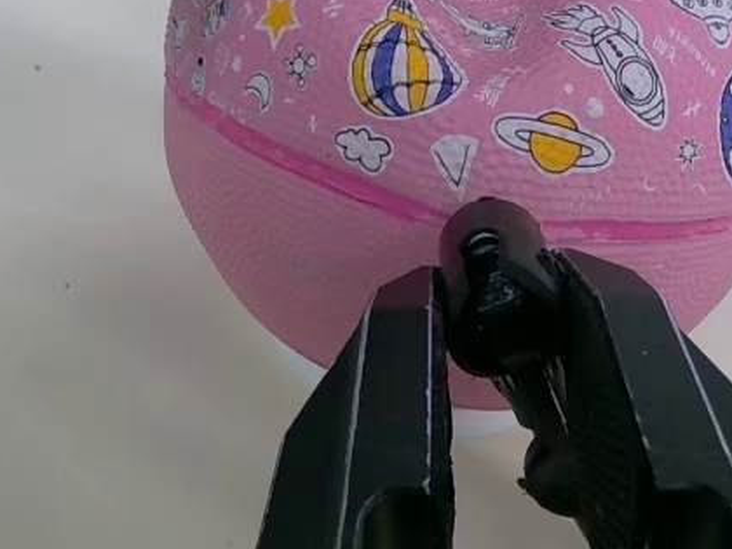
- From the camera, how far is the point at 492,283? Answer in m.
- 0.087 m
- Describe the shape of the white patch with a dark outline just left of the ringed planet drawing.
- Roughly triangular, pointing down
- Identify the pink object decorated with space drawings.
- It is a pink ball with a textured surface.
- The spot at pixel 626,274 — depth? Answer in m.
- 0.084 m
- distance from camera to the spot at pixel 335,164? Answer in m.
- 0.125 m
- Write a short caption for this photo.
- Black gripper at a pink patterned ball
